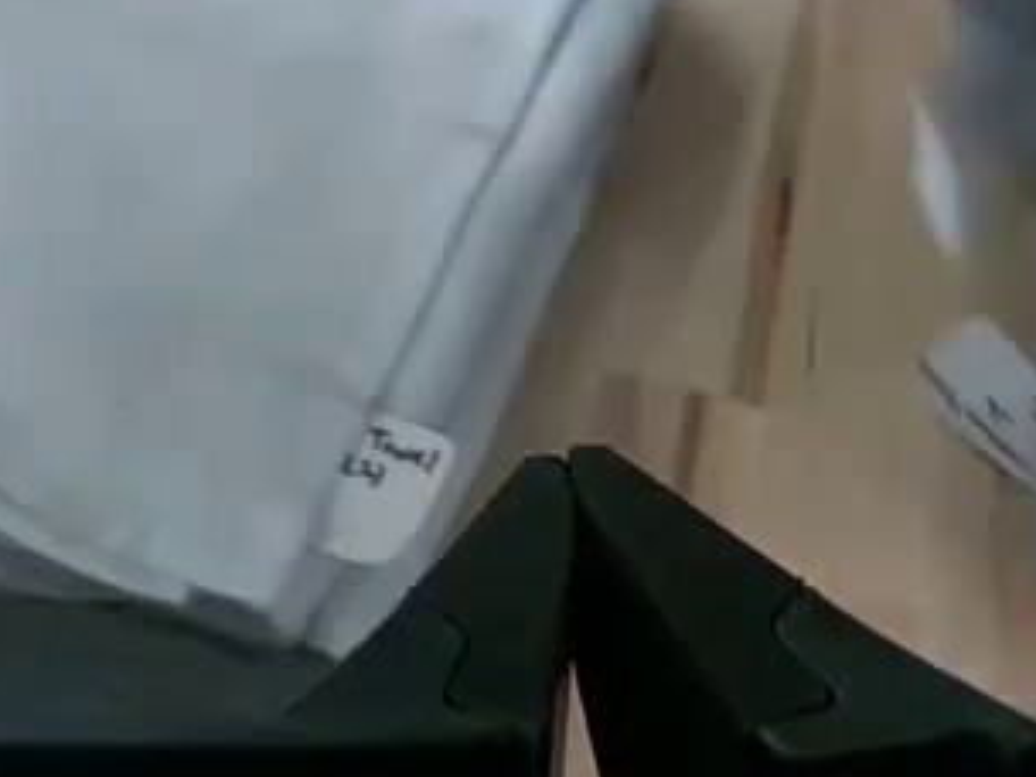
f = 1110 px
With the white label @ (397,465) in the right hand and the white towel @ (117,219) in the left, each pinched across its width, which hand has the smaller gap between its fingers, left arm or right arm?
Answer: Right arm
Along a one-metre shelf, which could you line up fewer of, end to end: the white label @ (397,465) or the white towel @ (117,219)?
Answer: The white towel
